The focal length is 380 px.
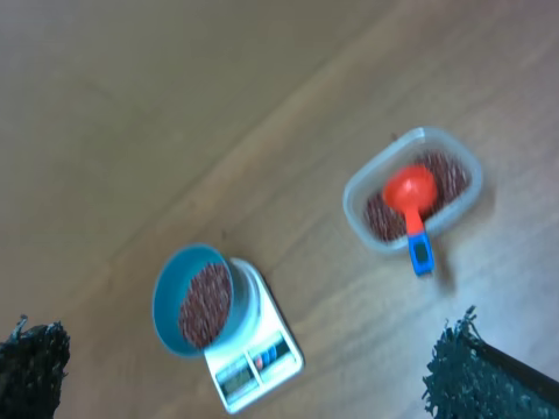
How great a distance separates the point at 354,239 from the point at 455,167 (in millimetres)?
168

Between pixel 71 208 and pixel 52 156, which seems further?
pixel 71 208

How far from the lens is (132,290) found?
0.797 m

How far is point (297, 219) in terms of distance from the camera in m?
0.633

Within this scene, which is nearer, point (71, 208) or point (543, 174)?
point (543, 174)

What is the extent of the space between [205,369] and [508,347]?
44.7cm

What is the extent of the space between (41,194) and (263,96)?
1.471 ft

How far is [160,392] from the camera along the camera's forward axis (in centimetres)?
67.2

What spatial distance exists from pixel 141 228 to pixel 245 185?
0.959ft

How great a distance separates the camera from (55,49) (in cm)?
49.1

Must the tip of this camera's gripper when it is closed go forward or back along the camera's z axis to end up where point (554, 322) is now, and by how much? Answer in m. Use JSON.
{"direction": "forward", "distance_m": 0.328}

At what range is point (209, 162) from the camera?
77.4cm

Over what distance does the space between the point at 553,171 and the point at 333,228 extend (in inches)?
11.12

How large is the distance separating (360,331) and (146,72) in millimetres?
497

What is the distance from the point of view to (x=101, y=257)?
86.4 cm

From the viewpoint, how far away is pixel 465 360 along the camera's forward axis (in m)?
0.085

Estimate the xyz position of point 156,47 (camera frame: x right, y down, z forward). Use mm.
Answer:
(-184, -243, 549)

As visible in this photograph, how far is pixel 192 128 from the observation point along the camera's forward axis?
693mm

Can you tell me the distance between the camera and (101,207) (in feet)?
2.443

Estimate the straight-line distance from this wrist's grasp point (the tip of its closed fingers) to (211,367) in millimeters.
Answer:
568

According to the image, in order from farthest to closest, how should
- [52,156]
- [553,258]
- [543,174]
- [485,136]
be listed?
1. [52,156]
2. [485,136]
3. [543,174]
4. [553,258]

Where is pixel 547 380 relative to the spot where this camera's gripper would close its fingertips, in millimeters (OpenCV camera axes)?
(55, -4, -23)

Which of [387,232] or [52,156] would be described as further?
[52,156]

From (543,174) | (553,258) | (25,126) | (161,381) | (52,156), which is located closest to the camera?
(553,258)

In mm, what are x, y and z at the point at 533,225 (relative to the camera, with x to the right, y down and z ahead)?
(297, 18, 460)

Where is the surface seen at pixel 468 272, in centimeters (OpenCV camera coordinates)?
(23.2, 7.8, 48.0)

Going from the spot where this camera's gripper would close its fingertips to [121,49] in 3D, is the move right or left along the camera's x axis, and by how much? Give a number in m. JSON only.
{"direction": "left", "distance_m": 0.223}
